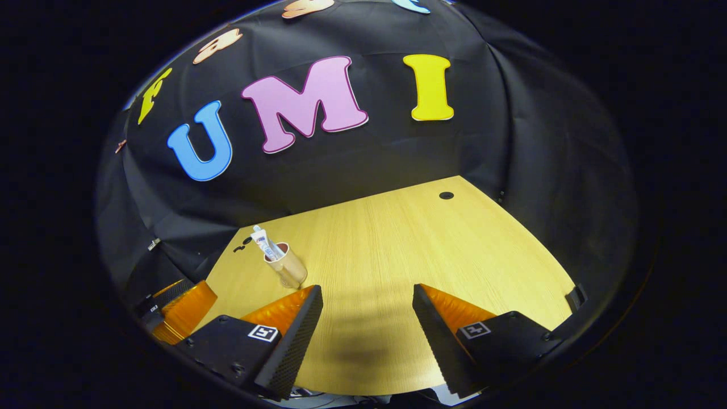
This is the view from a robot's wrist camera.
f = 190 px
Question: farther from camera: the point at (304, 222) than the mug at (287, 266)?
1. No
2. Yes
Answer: 2

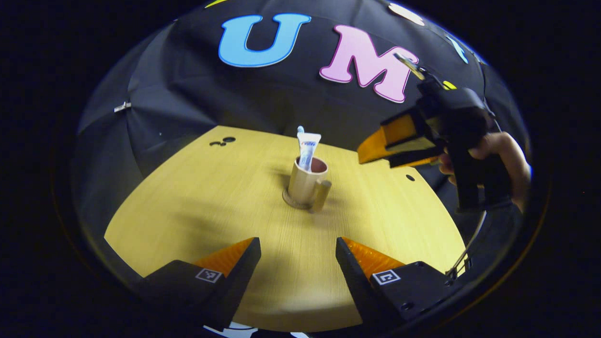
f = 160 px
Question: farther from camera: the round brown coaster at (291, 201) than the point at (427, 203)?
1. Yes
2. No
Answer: 2

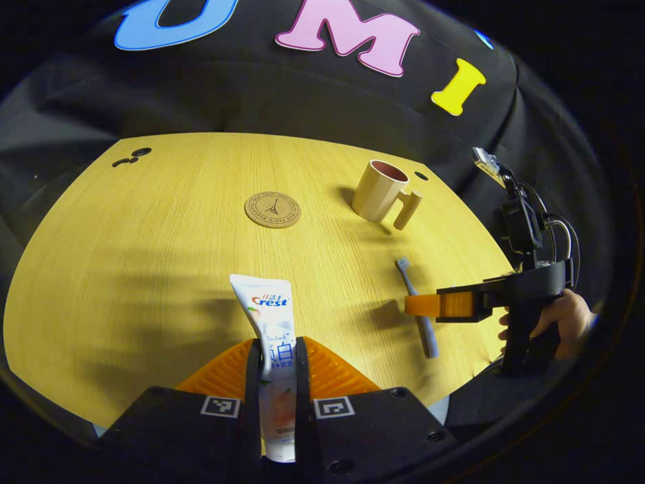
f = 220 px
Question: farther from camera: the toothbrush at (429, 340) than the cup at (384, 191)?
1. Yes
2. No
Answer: 2

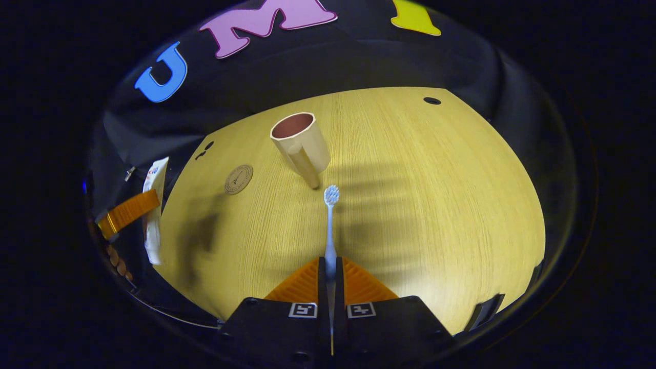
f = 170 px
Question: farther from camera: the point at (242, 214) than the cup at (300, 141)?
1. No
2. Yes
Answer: 2

